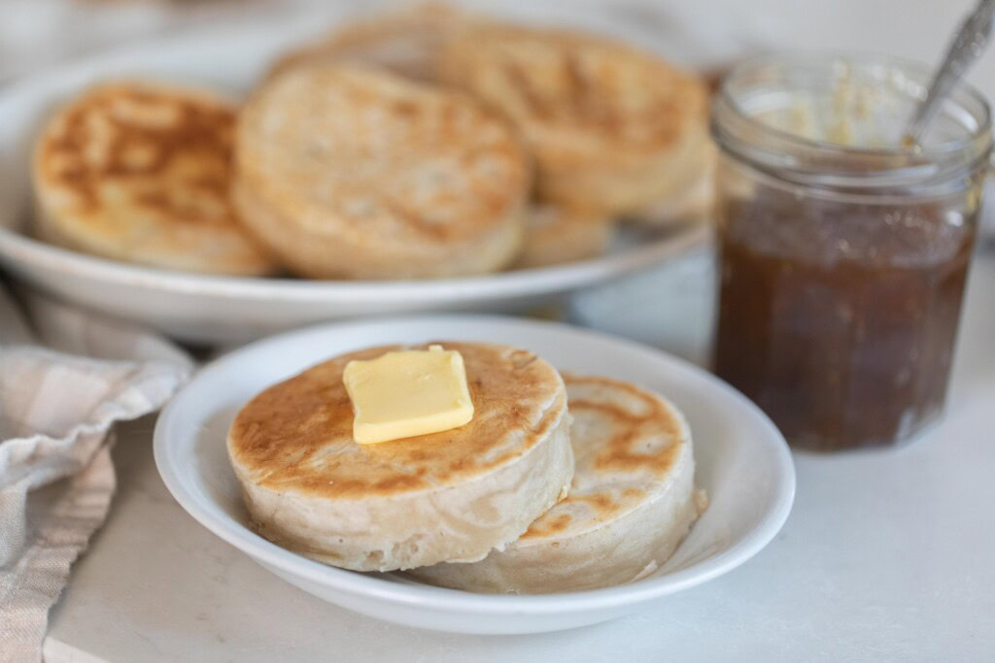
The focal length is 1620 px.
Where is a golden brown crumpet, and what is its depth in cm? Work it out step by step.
Pixel: (404, 473)
Endpoints: (240, 482), (568, 447)
Size in the image = sqrt((568 - 240)^2 + (482 - 447)^2) = 330 px
Physical size: about 8.2 cm
Depth = focal length * physical size / size in the image = 1620 * 8.2 / 330 = 40.3 cm
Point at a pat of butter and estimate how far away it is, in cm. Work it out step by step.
Pixel: (407, 394)
Endpoints: (353, 403), (465, 384)
Size in the image = sqrt((465 - 353)^2 + (403 - 384)^2) = 114 px
Physical size: about 2.9 cm
Depth = focal length * physical size / size in the image = 1620 * 2.9 / 114 = 41.2 cm
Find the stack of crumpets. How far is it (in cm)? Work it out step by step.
Pixel: (470, 469)
Endpoints: (228, 449), (702, 493)
Size in the image = sqrt((702 - 228)^2 + (493 - 449)^2) = 476 px
Physical size: about 12.0 cm
Depth = focal length * physical size / size in the image = 1620 * 12.0 / 476 = 40.8 cm
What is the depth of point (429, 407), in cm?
40.9
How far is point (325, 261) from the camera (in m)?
0.545
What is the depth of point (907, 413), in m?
0.508
